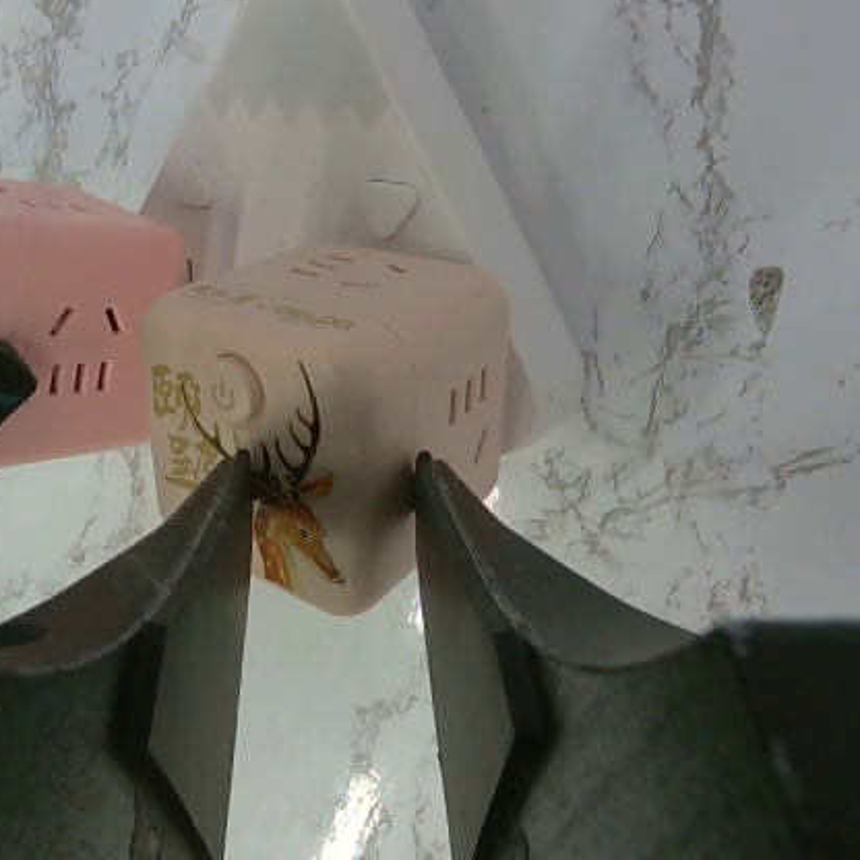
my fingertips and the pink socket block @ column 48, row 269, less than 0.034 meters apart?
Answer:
No.
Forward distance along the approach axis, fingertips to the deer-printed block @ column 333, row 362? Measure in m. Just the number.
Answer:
0.005
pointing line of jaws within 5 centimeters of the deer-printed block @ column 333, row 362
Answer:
Yes.
